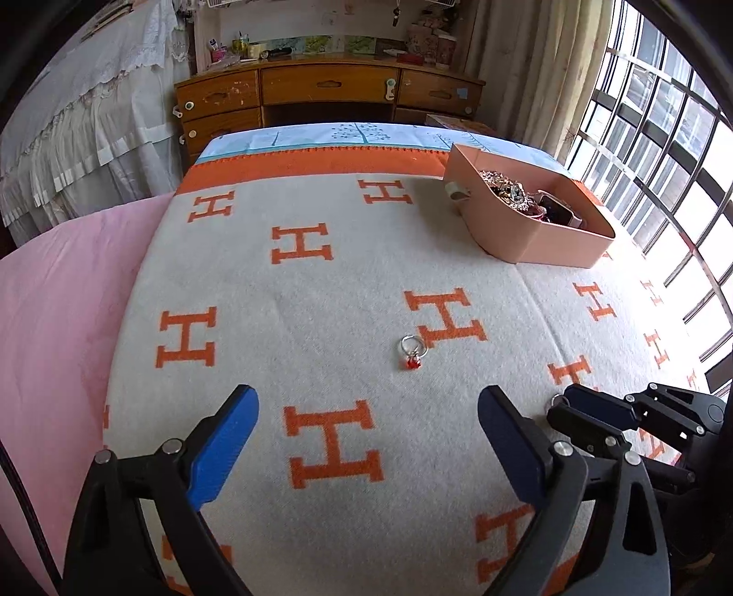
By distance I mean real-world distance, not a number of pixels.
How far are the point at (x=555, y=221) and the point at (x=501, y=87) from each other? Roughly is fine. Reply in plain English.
91 centimeters
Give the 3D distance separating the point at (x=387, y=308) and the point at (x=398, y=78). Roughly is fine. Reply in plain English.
Approximately 101 centimeters.
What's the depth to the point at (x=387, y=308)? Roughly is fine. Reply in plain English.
Its depth is about 18 centimeters.
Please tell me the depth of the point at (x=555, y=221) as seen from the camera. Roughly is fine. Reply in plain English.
The camera is 25 centimeters from the point at (x=555, y=221).
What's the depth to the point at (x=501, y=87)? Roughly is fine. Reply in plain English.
Close to 70 centimeters.
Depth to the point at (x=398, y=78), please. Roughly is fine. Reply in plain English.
The depth is 75 centimeters.
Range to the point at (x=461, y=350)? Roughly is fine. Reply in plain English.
About 17 centimeters.
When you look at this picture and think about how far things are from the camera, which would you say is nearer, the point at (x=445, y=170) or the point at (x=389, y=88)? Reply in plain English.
Closer: the point at (x=445, y=170)
